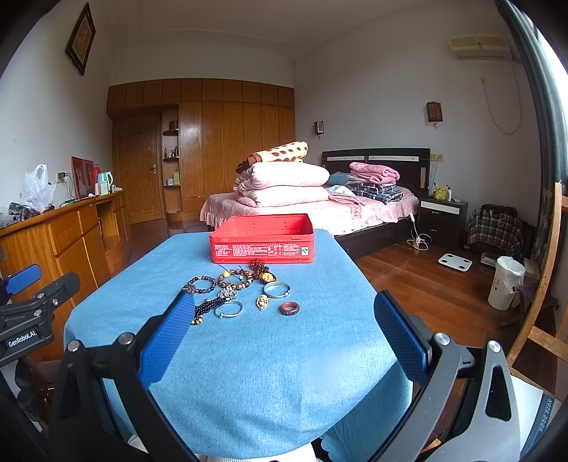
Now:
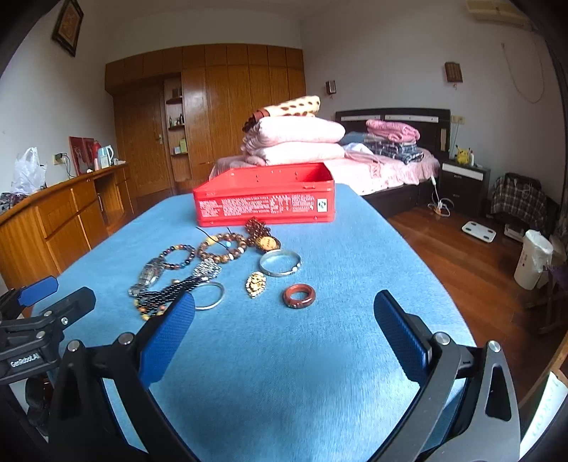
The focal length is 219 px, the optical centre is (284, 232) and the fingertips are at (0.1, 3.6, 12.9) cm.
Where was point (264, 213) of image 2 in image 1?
[263, 256]
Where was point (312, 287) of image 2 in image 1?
[297, 303]
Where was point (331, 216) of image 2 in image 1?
[311, 259]
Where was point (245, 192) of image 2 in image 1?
[249, 240]
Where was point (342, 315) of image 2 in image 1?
[315, 318]
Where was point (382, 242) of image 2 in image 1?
[346, 277]
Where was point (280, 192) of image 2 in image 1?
[275, 241]
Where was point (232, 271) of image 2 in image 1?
[245, 294]
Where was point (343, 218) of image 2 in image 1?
[320, 260]
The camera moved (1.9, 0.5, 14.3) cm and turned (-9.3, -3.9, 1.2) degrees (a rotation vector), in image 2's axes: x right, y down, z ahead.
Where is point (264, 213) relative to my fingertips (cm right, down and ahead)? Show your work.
Same point in image 1: (263, 256)
Lens distortion: small
Without the rotation = (263, 256) rotated by (9.3, 3.9, -1.2) degrees = (278, 221)
Shift in x = 278 − 264 = 14 px
Pixels from centre = 278 − 284 = -6 px
Depth = (focal length × move right − pixels from centre × move ahead) / shift = (219 × 1.9 − (-6) × 14.3) / 14 = (416.1 − (-85.8)) / 14 = 501.9 / 14 = 35.9 cm
Right of the camera = (x − centre x) × depth / focal length = (264 − 284) × 35.9 / 219 = -3.3 cm
Down from the camera = (y − centre y) × depth / focal length = (213 − 232) × 35.9 / 219 = -3.1 cm
From the fingertips = (right, down, depth) − fingertips = (-3.3, -3.1, 35.9) − (0.1, 3.6, 12.9) = (-3.4, -6.7, 23.0) cm
Between the fingers? no
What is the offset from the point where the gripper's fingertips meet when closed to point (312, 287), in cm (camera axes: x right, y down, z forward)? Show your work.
Same point in image 1: (297, 303)
Lens distortion: too large to triangulate
Estimated depth ≈ 20.2 cm
Right of the camera = (x − centre x) × depth / focal length = (312 − 284) × 20.2 / 219 = 2.6 cm
Down from the camera = (y − centre y) × depth / focal length = (287 − 232) × 20.2 / 219 = 5.1 cm
From the fingertips = (right, down, depth) − fingertips = (2.6, 5.1, 20.2) − (0.1, 3.6, 12.9) = (2.5, 1.5, 7.3) cm
Between the fingers? no
